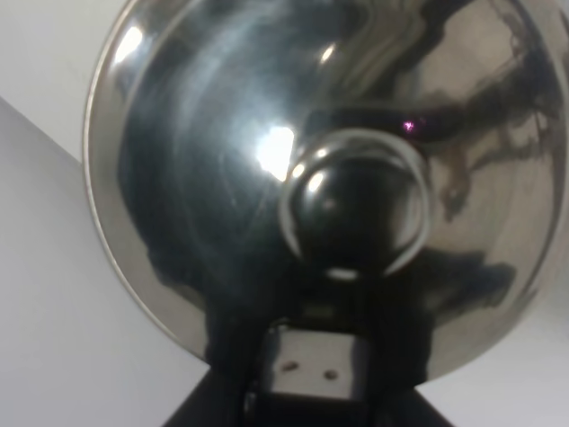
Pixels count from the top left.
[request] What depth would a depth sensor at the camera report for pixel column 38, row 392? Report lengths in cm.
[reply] Depth: 36 cm.
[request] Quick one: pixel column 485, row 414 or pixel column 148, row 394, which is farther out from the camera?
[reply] Pixel column 148, row 394, it's more distant.
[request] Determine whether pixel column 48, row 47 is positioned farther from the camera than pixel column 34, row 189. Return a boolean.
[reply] False
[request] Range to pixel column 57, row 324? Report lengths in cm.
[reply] I'd say 37 cm.
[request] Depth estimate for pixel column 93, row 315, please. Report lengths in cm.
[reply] Maybe 38 cm.
